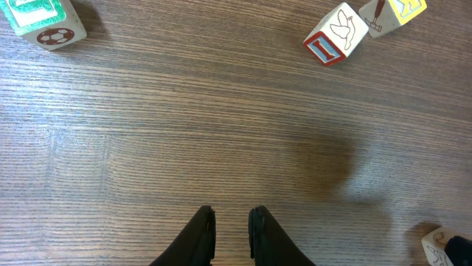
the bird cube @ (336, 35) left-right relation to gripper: Right.
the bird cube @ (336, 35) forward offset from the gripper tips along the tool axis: 12 cm.
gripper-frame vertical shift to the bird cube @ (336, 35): 6 cm up.
